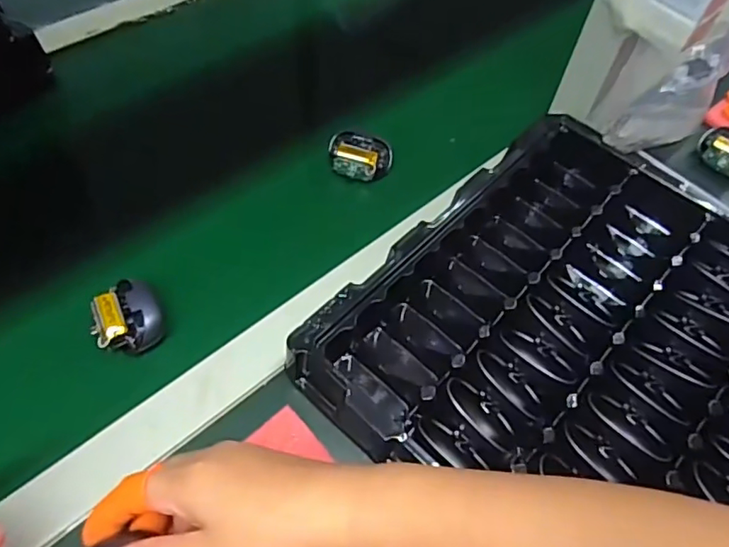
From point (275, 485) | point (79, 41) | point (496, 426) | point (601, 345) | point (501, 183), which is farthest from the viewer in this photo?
point (79, 41)

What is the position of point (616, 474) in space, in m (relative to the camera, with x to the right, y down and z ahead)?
(0.163, 0.130, 0.360)

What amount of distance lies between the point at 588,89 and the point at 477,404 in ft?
1.055

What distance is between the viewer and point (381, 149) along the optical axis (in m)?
0.506

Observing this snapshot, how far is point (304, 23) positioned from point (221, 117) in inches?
11.27

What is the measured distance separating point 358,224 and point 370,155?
23.4 centimetres

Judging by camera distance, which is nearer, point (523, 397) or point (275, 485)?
point (275, 485)

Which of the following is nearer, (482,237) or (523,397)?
(523,397)

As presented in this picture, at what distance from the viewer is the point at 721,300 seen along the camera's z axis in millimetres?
424

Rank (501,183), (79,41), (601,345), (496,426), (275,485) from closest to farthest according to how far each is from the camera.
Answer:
(275,485) → (496,426) → (601,345) → (501,183) → (79,41)

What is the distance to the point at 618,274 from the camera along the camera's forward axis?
0.453 meters

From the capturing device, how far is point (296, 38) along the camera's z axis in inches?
31.32

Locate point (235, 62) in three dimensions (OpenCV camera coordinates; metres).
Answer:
(-0.148, -0.242, 0.640)

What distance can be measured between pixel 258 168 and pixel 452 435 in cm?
41.9

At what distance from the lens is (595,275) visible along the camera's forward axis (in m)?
0.446

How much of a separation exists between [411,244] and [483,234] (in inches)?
3.37

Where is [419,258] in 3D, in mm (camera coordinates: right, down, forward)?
(40, -11, 412)

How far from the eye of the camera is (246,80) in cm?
66.4

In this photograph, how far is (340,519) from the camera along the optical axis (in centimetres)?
26.5

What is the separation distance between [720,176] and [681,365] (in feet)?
0.825

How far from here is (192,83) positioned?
0.594 m

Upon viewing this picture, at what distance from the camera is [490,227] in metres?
0.476

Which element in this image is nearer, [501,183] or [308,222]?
[501,183]
